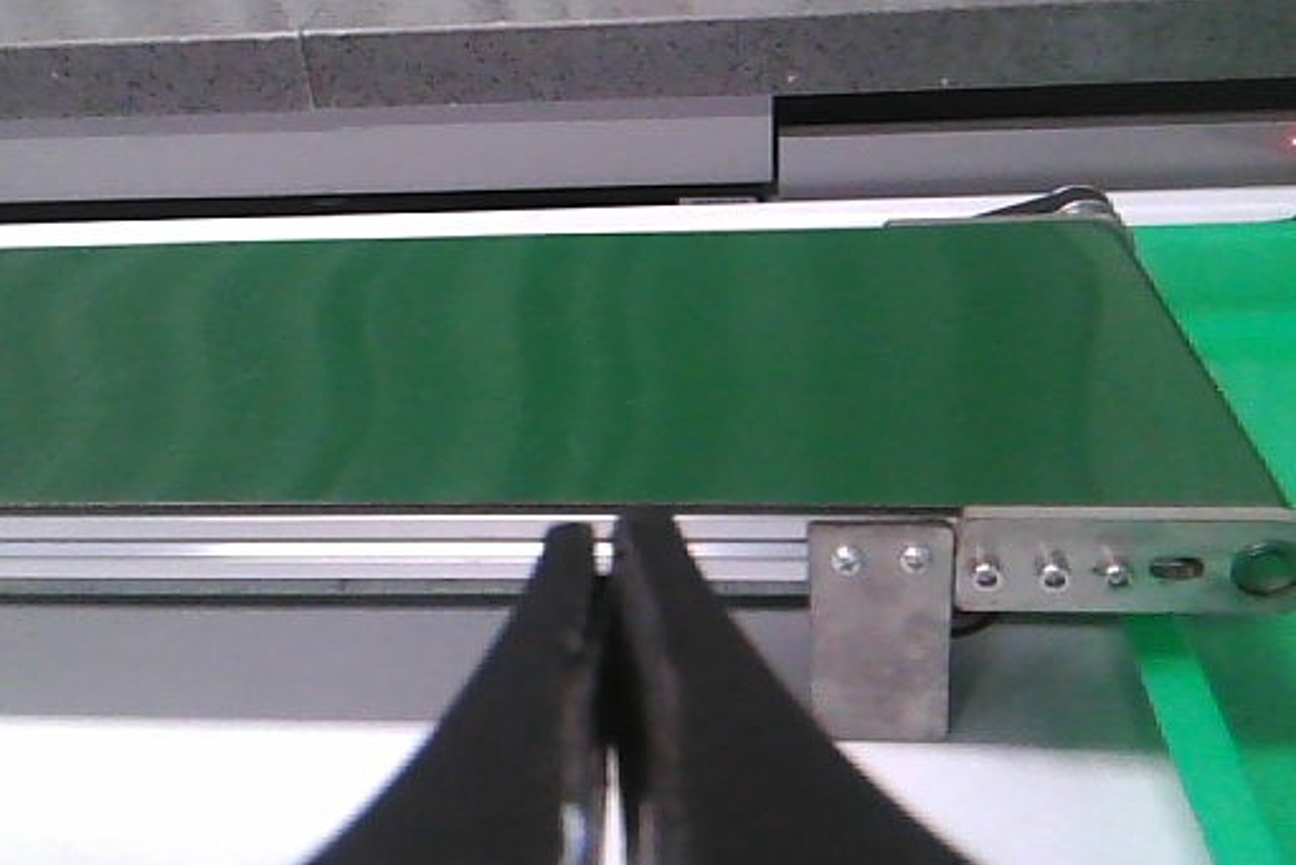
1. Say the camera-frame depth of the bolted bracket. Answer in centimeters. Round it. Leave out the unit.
30
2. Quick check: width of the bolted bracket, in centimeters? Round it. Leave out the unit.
3
